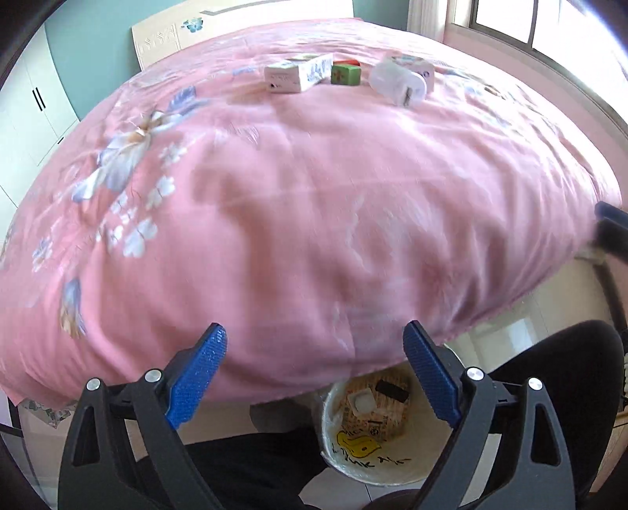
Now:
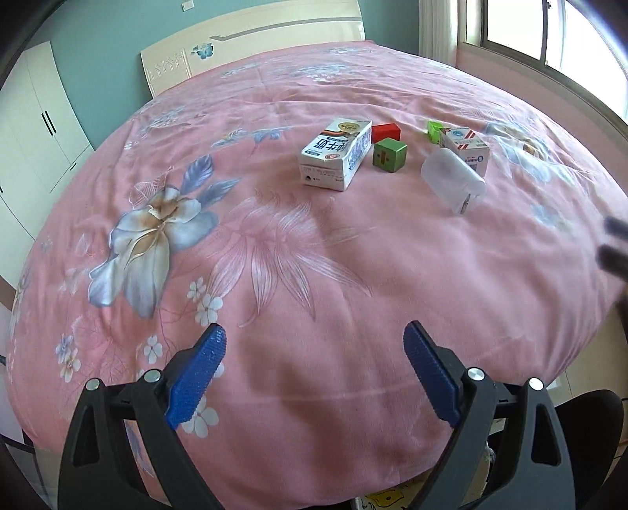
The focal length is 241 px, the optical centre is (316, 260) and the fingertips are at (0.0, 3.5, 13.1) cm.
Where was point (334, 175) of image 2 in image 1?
[292, 79]
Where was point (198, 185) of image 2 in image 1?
[181, 106]
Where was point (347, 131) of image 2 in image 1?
[309, 59]
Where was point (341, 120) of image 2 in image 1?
[306, 54]
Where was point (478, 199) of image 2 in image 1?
[423, 100]
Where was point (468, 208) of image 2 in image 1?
[412, 103]
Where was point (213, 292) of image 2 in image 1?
[180, 145]
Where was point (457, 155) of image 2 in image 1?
[401, 66]
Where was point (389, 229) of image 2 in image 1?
[333, 106]
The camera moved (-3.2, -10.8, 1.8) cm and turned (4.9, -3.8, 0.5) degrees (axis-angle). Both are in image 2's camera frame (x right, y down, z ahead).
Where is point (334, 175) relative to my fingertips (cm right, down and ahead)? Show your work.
Match in image 1: (292, 79)
Lens distortion: too large to triangulate
Estimated depth ~ 22.0 cm
Right of the camera ~ 1.7 cm
Down from the camera ~ -8.2 cm
From the fingertips = (right, down, depth) - fingertips = (1.7, -8.2, 22.0) - (0.0, 3.5, 13.1) = (1.7, -11.7, 8.9) cm
Is that point where the fingertips would close? no
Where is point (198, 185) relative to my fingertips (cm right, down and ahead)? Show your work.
Match in image 1: (181, 106)
Lens distortion: too large to triangulate
Estimated depth ~ 27.6 cm
Right of the camera ~ -15.5 cm
Down from the camera ~ -9.8 cm
From the fingertips = (right, down, depth) - fingertips = (-15.5, -9.8, 27.6) - (0.0, 3.5, 13.1) = (-15.5, -13.3, 14.5) cm
Is that point where the fingertips would close? no
